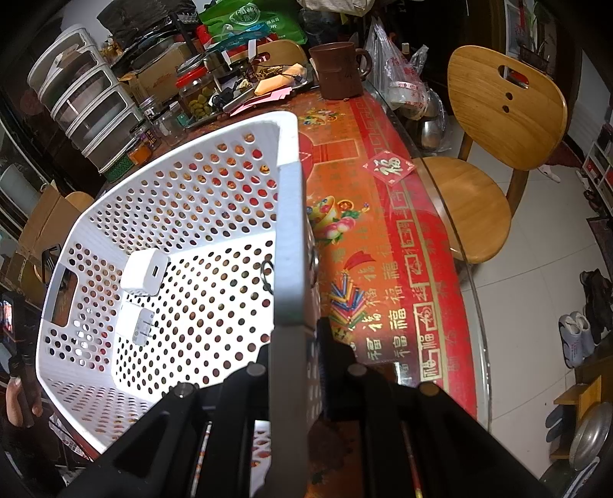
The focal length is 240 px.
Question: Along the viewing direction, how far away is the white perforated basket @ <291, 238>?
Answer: ~3.1 inches

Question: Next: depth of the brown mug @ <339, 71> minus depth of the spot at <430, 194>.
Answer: ~4.1 inches

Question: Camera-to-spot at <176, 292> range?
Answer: ~9.1 inches

